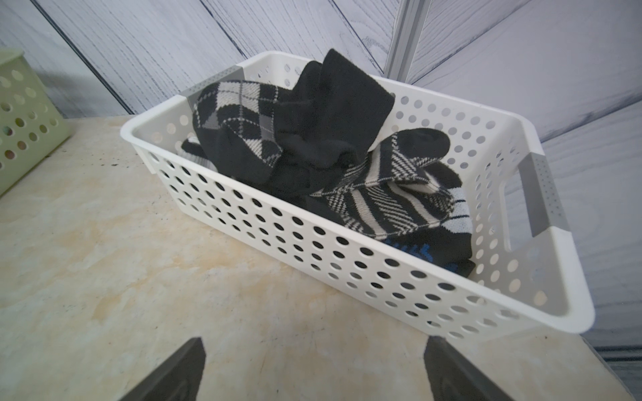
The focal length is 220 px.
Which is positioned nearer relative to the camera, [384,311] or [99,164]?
[384,311]

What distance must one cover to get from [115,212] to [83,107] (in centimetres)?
24.0

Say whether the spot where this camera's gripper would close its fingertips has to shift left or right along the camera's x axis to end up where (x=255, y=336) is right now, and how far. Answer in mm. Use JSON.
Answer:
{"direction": "left", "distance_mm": 44}

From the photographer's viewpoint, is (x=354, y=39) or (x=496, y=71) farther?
(x=354, y=39)

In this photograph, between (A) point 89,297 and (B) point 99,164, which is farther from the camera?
(B) point 99,164

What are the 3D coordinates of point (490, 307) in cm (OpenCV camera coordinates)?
(8.4, 4.2, 10.8)

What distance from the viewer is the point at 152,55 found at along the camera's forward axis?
313 millimetres

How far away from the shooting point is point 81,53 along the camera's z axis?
29.4 cm

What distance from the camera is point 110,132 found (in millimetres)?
292

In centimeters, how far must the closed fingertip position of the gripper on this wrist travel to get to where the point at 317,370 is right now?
7.3

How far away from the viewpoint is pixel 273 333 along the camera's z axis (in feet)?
0.533

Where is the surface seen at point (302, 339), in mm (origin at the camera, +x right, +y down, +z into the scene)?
(-10, 84, 161)

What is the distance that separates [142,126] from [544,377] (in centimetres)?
32.6

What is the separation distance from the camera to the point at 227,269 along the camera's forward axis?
0.621ft

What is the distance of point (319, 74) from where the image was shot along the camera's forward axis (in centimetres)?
19.6

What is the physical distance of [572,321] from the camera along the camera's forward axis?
0.332 ft

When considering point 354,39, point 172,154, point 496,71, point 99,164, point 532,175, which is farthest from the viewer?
point 354,39

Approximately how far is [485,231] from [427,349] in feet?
0.468

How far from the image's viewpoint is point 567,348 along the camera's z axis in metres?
0.167

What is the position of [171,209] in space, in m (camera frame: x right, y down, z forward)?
(-0.144, -0.003, 0.223)

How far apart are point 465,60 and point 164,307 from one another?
1.441 feet

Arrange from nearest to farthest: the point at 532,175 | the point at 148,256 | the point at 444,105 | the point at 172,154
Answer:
the point at 172,154 → the point at 532,175 → the point at 148,256 → the point at 444,105

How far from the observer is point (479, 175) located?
0.236m

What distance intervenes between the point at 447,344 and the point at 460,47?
381mm

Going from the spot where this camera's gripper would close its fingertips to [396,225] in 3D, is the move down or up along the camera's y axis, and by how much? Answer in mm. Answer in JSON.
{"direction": "up", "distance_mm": 43}

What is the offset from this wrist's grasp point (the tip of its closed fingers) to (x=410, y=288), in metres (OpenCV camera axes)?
(0.054, -0.010, 0.035)

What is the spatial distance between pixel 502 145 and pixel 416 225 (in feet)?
0.481
